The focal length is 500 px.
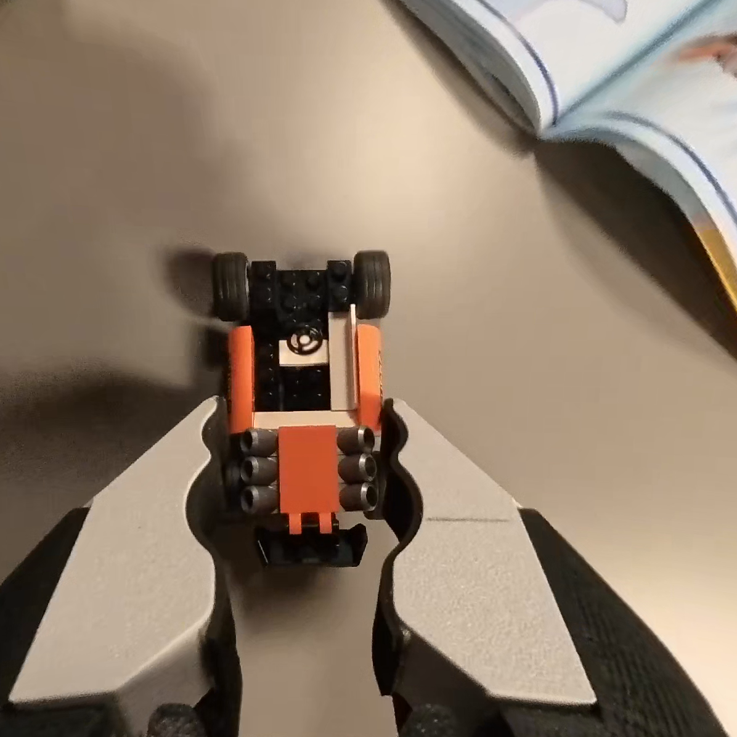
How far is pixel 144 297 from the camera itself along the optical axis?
16.6 centimetres

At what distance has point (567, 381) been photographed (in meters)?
0.18

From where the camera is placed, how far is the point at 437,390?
0.564ft

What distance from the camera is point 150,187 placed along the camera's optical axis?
178 mm

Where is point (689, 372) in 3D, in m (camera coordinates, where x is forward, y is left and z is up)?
(0.187, -0.107, -0.005)

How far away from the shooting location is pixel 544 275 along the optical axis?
190 millimetres

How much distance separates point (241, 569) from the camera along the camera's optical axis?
144mm

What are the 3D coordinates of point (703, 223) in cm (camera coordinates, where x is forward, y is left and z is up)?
(17.4, -9.9, 4.0)

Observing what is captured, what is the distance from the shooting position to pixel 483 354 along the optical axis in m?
0.18

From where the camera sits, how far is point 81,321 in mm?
160

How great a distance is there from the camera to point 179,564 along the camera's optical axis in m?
0.07
